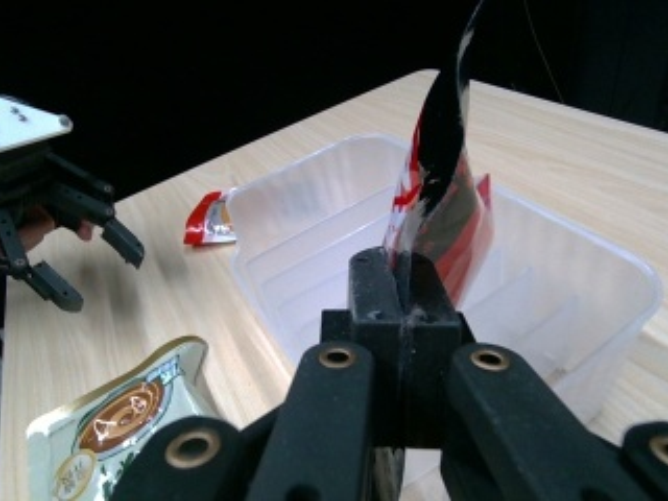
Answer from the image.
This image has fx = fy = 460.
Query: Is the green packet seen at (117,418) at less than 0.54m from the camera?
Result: yes
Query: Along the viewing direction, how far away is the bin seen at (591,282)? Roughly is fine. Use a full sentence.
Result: In camera coordinates, the bin seen at (591,282) has a depth of 0.22m.
